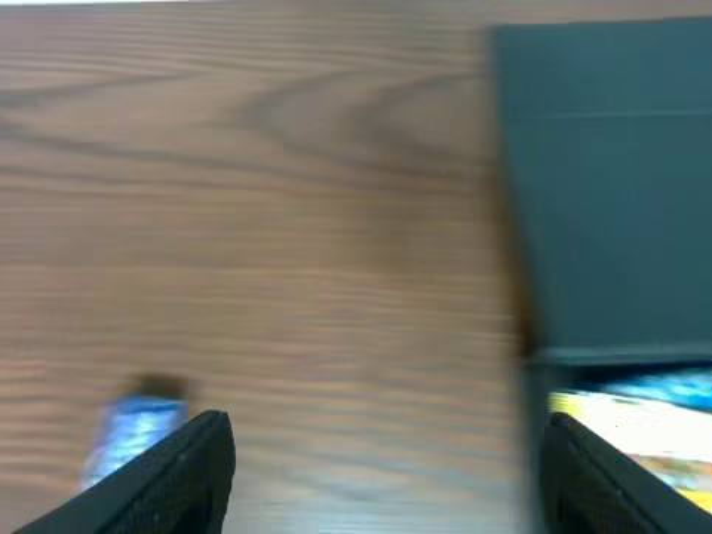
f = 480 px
| fingertips to the blue Cadbury Dairy Milk bar (millimetres) | 234 |
